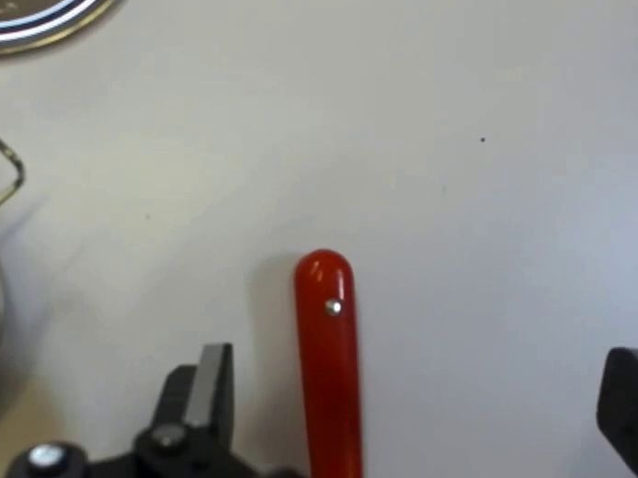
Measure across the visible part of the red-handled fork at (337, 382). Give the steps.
True size ≈ 1.7 cm
Endpoints: (302, 386), (359, 381)
Size in the image = √((359 − 302)² + (386 − 381)²) = 57 px
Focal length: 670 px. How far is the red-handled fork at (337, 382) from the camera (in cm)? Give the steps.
Depth = focal length × true size / size in the image = 670 × 1.7 / 57 = 20.0 cm
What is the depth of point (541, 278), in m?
0.220
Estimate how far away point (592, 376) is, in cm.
22.1
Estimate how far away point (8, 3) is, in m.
0.196
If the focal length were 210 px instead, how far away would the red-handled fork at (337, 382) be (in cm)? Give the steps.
Depth = focal length × true size / size in the image = 210 × 1.7 / 57 = 6.3 cm
